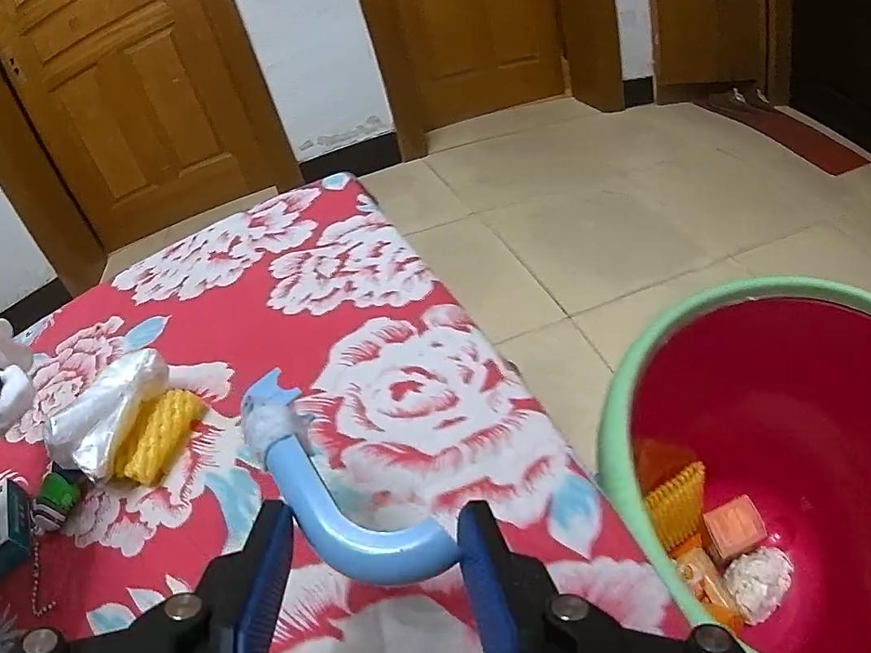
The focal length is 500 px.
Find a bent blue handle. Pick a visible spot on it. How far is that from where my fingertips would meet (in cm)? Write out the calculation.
Where the fingertips would meet: pixel (377, 526), depth ~ 12.9 cm
Bent blue handle: pixel (382, 559), depth ~ 11.1 cm
Forward = object depth - fingertip depth = 11.1 - 12.9 = -1.8 cm
Right of the fingertips ~ 0.1 cm
Down from the fingertips ~ 0.3 cm
Distance = sqrt(forward**2 + right**2 + down**2) = sqrt((-1.8)**2 + 0.1**2 + 0.3**2) = 1.8 cm
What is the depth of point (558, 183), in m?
1.327
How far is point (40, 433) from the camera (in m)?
0.276
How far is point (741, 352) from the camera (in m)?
0.261
